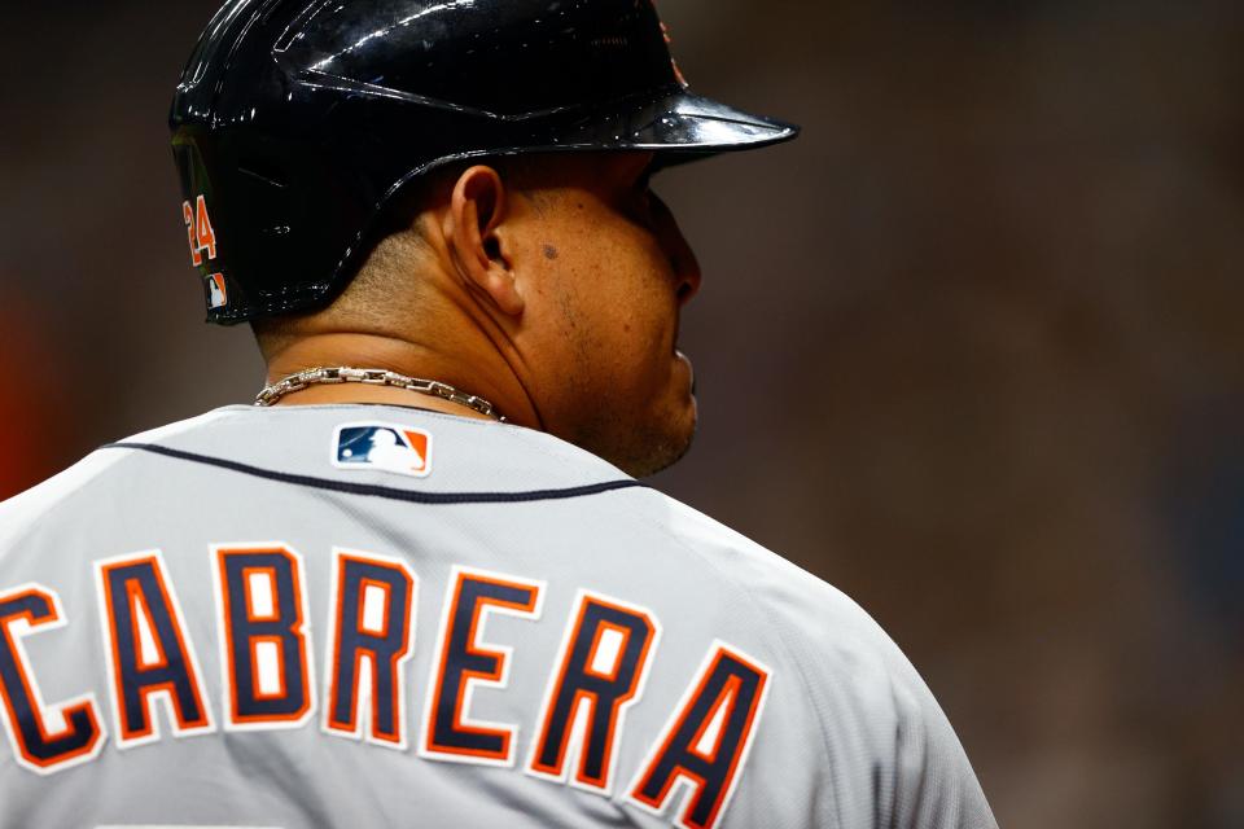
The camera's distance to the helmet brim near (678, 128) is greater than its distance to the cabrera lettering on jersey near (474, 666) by 16.2 centimetres.
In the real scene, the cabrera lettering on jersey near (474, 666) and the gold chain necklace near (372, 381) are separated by 14.4 centimetres, point to point.
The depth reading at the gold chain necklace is 92.6 centimetres.
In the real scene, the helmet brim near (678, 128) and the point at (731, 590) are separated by 23.9 centimetres, point to point.
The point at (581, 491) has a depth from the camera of 88.6 centimetres.
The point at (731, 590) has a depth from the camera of 86.4 centimetres.
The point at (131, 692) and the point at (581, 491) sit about 18.7 centimetres from each other.
